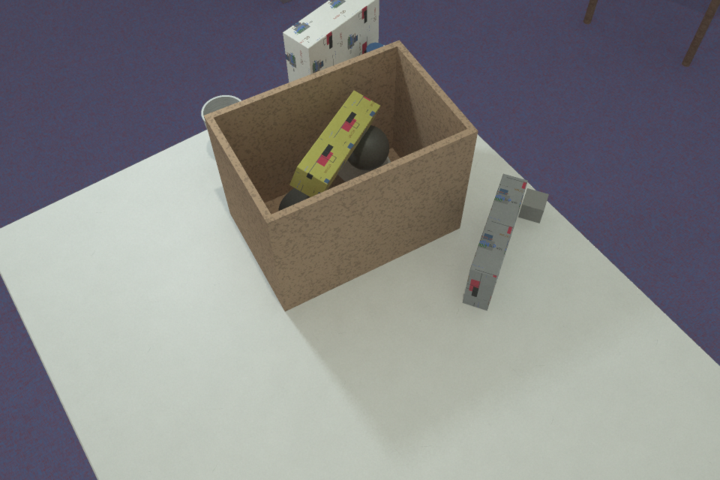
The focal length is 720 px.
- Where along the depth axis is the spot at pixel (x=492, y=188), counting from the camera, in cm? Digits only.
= 115.4
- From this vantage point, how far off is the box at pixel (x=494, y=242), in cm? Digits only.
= 98.4
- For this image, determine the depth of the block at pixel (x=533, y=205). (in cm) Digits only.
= 109.2
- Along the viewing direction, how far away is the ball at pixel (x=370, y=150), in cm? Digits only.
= 101.9
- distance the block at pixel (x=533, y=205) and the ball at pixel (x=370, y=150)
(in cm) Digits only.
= 27.0
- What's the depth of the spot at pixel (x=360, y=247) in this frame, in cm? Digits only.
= 100.3
